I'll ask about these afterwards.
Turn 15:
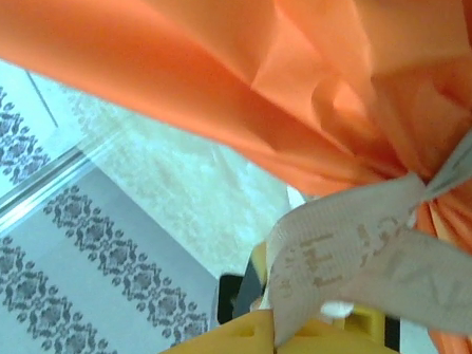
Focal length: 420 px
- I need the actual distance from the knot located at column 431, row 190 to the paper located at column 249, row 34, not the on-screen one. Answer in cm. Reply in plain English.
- The direct distance between the knot located at column 431, row 190 and the paper located at column 249, row 34 works out to 6.1 cm.
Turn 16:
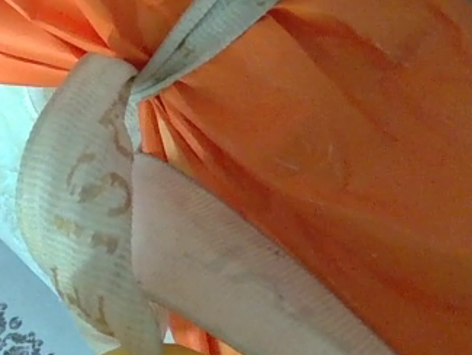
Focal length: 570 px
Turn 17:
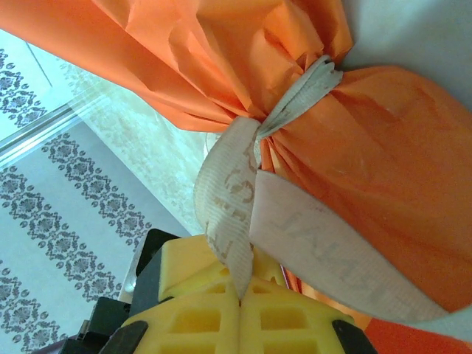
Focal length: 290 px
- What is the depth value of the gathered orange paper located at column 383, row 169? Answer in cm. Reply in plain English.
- The camera is separated from the gathered orange paper located at column 383, row 169 by 9.1 cm.
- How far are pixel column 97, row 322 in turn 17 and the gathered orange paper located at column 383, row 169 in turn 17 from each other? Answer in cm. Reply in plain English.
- distance from pixel column 97, row 322 in turn 17 to the gathered orange paper located at column 383, row 169 in turn 17 is roughly 14.2 cm
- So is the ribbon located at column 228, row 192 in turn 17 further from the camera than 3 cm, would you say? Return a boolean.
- True
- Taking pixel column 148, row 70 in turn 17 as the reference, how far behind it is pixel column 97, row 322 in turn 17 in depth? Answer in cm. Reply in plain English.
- Pixel column 97, row 322 in turn 17 is more remote from the camera than pixel column 148, row 70 in turn 17 by 3.3 cm.
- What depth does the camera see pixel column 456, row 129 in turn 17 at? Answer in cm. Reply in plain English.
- The estimated depth of pixel column 456, row 129 in turn 17 from the camera is 8.3 cm.
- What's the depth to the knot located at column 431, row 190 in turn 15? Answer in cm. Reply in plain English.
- The knot located at column 431, row 190 in turn 15 lies at roughly 10.4 cm from the camera.
